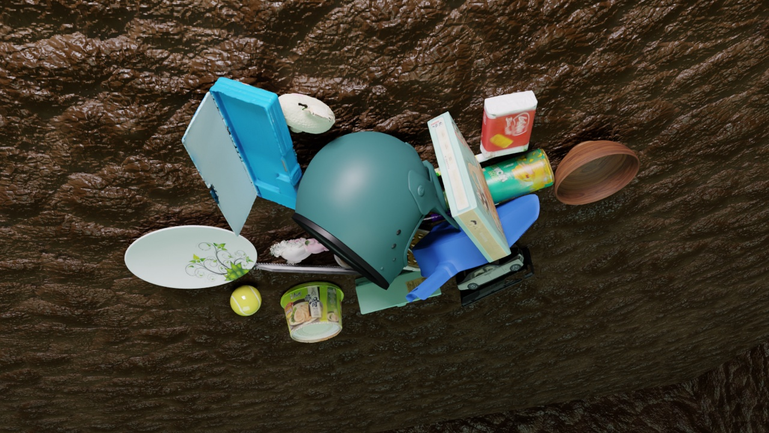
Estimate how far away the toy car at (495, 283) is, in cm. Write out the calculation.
Endpoints: (459, 289), (531, 256)
Real size ≈ 18.3 cm
Size in the image = √((531 − 459)² + (289 − 256)²) = 79 px
Focal length ≈ 550 px
Distance from the camera = focal length × real size / size in the image = 550 × 18.3 / 79 = 127.4 cm
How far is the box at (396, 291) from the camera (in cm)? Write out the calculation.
Endpoints: (356, 292), (424, 278)
Real size ≈ 16.0 cm
Size in the image = √((424 − 356)² + (292 − 278)²) = 69 px
Distance from the camera = focal length × real size / size in the image = 550 × 16.0 / 69 = 127.5 cm
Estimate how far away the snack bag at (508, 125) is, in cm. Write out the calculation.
Endpoints: (508, 93), (508, 154)
Real size ≈ 9.5 cm
Size in the image = 154 − 93 = 61 px
Distance from the camera = focal length × real size / size in the image = 550 × 9.5 / 61 = 85.7 cm
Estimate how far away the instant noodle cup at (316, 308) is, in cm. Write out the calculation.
Endpoints: (280, 300), (342, 300)
Real size ≈ 14.3 cm
Size in the image = 342 − 280 = 62 px
Distance from the camera = focal length × real size / size in the image = 550 × 14.3 / 62 = 126.9 cm
